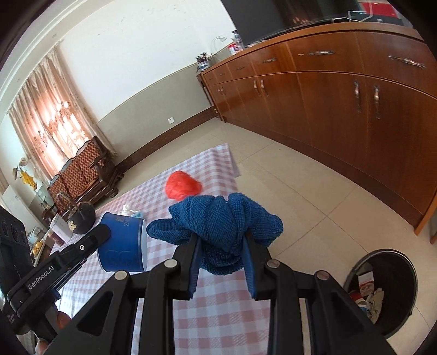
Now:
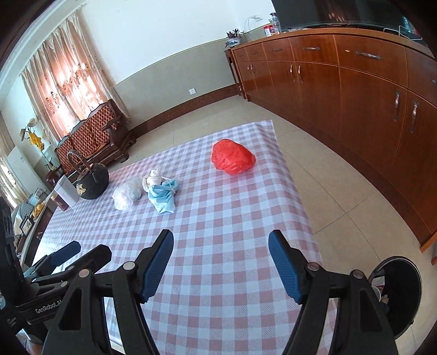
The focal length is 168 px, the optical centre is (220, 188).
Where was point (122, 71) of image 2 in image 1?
[103, 107]
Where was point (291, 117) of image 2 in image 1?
[265, 132]
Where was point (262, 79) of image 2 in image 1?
[233, 99]
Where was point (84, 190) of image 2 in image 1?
[75, 226]
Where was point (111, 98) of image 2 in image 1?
[95, 135]
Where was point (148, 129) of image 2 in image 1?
[134, 162]
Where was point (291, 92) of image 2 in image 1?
[260, 107]
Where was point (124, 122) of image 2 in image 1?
[110, 158]
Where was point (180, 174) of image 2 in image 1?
[147, 206]
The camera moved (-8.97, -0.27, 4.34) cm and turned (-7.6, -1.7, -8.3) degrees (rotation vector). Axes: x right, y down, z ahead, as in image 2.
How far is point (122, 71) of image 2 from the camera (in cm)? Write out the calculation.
In image 1: (103, 107)
Lens distortion: too large to triangulate
Estimated depth ≈ 172.8 cm
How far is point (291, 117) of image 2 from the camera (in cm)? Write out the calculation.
In image 1: (265, 132)
Lens distortion: too large to triangulate
Estimated depth ≈ 123.6 cm
